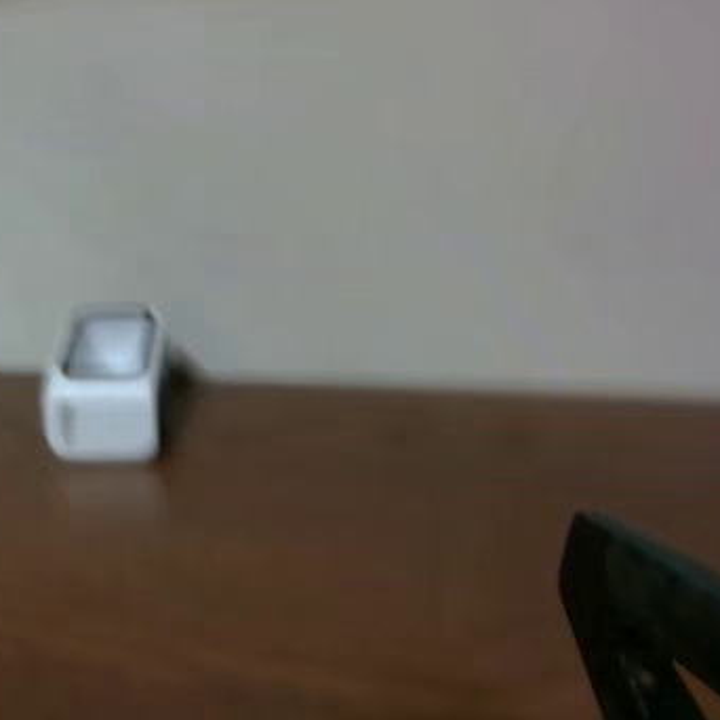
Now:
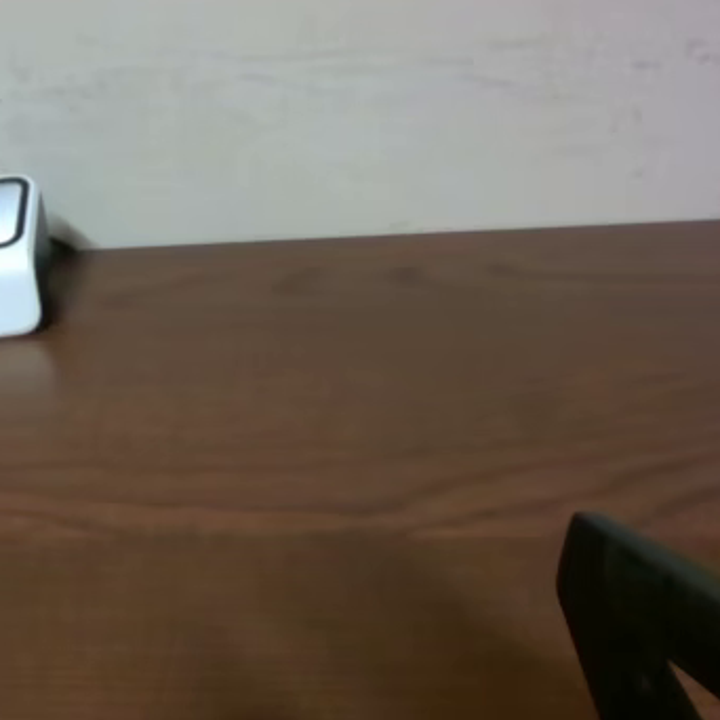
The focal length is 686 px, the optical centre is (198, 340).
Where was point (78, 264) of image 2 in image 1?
[194, 396]
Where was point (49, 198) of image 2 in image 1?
[172, 332]
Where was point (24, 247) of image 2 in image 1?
[147, 380]
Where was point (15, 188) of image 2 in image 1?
[144, 323]
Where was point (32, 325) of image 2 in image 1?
[148, 457]
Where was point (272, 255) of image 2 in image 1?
[381, 403]
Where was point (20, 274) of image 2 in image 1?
[140, 406]
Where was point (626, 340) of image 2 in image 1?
out of view
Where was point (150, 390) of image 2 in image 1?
[257, 533]
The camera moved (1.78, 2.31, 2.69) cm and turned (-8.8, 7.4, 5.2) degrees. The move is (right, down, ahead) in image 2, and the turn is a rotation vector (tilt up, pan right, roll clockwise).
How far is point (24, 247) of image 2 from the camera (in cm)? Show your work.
Match in image 1: (147, 380)
Lens distortion: small
With the camera's turn undone = (147, 380) rotated by (8.8, -7.4, -5.2) degrees = (55, 283)
Parallax in y = 283 − 247 = 36 px
Pixels from centre = 283 − 340 = -57 px
Depth = (focal length × move down − pixels from centre × move ahead) / parallax = (686 × 2.31 − (-57) × 2.69) / 36 = (1584.66 − (-153.33)) / 36 = 1737.99 / 36 = 48.3 cm
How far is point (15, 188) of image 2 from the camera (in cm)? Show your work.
Match in image 1: (144, 323)
Lens distortion: small
With the camera's turn undone = (144, 323) rotated by (8.8, -7.4, -5.2) degrees = (46, 224)
Parallax in y = 224 − 188 = 36 px
Pixels from centre = 224 − 340 = -116 px
Depth = (focal length × move down − pixels from centre × move ahead) / parallax = (686 × 2.31 − (-116) × 2.69) / 36 = (1584.66 − (-312.04)) / 36 = 1896.7 / 36 = 52.7 cm
